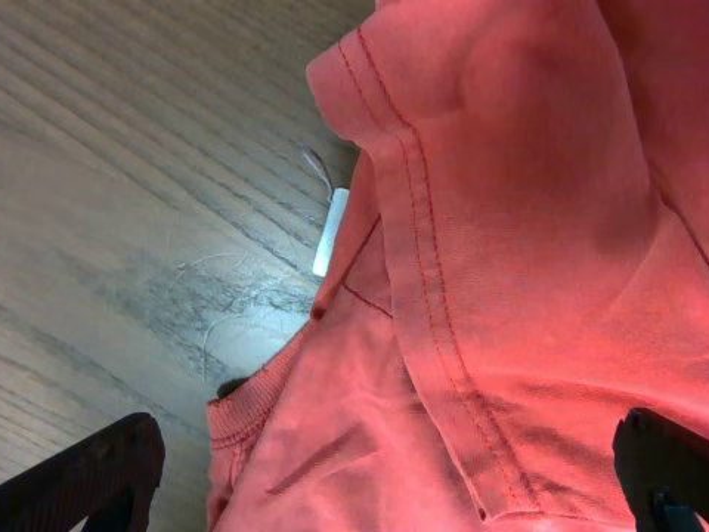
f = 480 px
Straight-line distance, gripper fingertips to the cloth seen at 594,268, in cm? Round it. about 10 cm
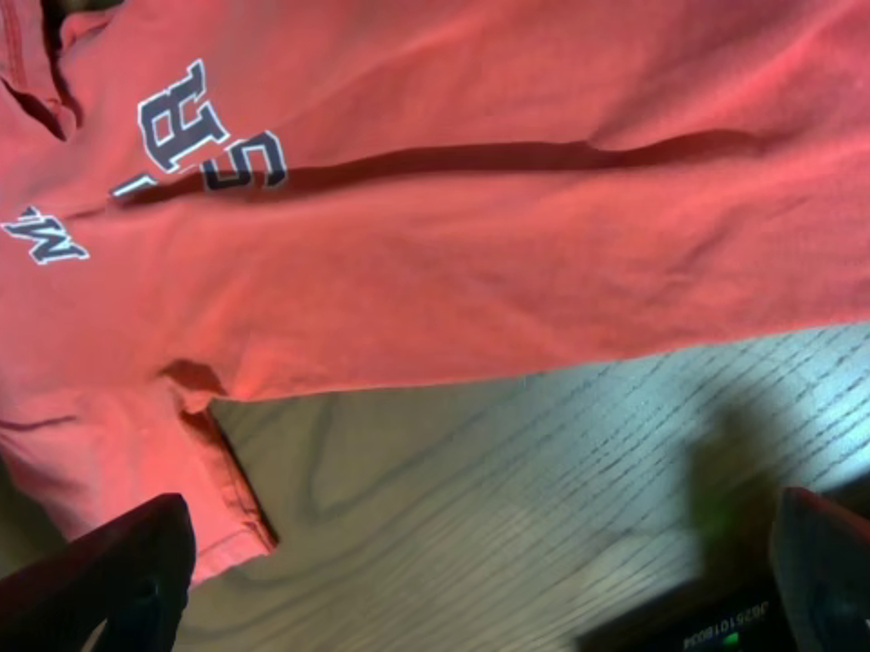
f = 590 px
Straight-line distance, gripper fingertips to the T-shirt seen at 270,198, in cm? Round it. about 23 cm
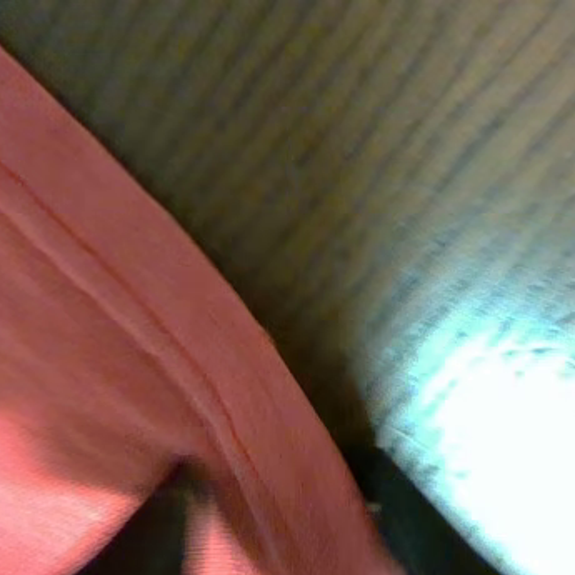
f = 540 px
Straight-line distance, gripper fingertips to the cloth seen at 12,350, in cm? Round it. about 5 cm
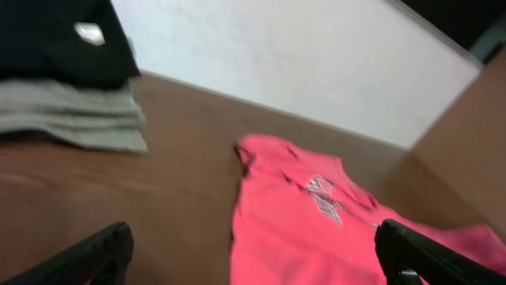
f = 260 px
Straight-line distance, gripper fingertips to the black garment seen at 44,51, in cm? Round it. about 31 cm
